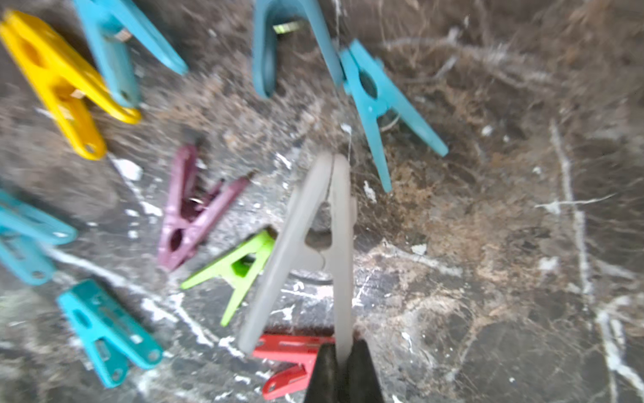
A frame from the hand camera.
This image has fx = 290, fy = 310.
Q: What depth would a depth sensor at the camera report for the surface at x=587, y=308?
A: 0.132 meters
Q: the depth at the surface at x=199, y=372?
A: 0.168 meters
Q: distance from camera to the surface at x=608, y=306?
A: 0.131 meters
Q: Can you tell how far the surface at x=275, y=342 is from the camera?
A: 0.150 meters
